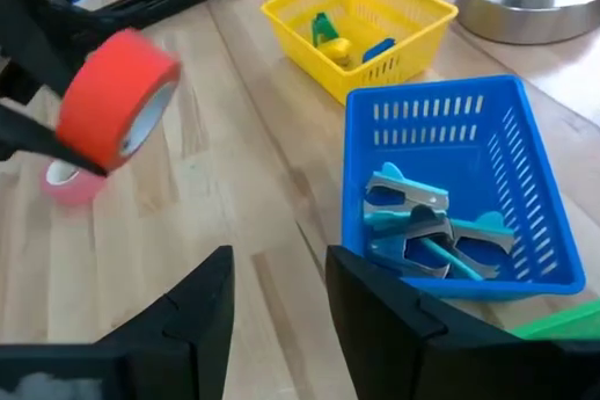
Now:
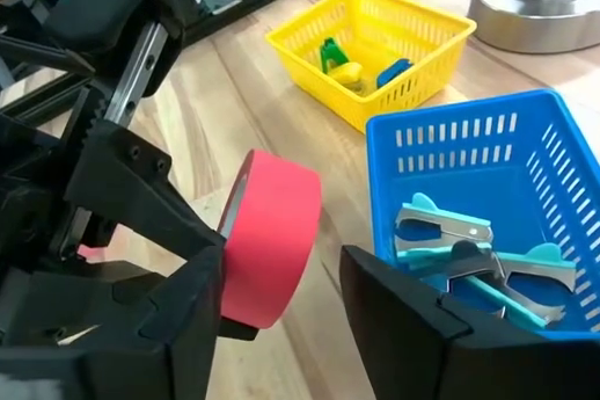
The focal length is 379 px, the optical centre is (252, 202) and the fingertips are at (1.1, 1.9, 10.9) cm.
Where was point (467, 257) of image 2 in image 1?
[423, 221]
